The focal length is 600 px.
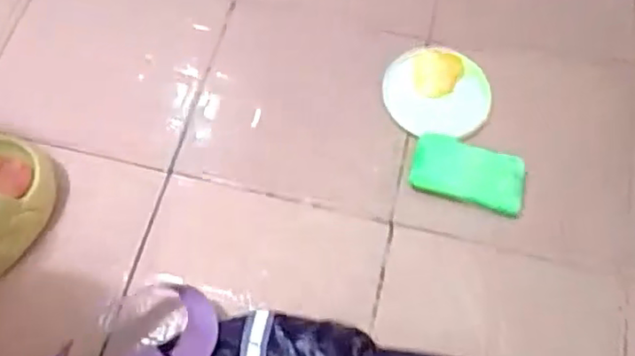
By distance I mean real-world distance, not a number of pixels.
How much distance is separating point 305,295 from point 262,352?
0.219ft

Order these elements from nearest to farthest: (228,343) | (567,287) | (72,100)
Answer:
(228,343)
(567,287)
(72,100)

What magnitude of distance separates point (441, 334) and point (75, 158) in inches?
13.88

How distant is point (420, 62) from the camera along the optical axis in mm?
578

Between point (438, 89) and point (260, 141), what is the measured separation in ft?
0.580

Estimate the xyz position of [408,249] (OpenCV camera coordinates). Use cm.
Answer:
(7.7, 6.1, 51.0)

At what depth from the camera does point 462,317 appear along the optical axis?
1.593 ft

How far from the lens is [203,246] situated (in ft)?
1.672

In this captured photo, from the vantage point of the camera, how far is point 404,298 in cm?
48.9

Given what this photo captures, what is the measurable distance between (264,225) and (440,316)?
165mm

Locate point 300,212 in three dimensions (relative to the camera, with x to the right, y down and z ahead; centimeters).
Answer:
(-1.5, 3.0, 52.5)

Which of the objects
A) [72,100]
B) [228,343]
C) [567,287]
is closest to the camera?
[228,343]

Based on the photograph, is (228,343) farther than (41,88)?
No

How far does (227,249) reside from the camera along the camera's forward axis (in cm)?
50.9

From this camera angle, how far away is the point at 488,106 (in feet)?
1.845

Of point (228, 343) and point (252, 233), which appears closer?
point (228, 343)

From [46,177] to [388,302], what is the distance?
30.1cm

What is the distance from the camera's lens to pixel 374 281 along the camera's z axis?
49.4 cm

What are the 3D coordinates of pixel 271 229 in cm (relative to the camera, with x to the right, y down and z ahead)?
(-3.9, 4.5, 51.8)

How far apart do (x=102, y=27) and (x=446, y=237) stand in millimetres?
382

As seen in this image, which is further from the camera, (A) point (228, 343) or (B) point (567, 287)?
(B) point (567, 287)

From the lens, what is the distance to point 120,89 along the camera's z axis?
22.47 inches

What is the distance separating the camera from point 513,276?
502 mm
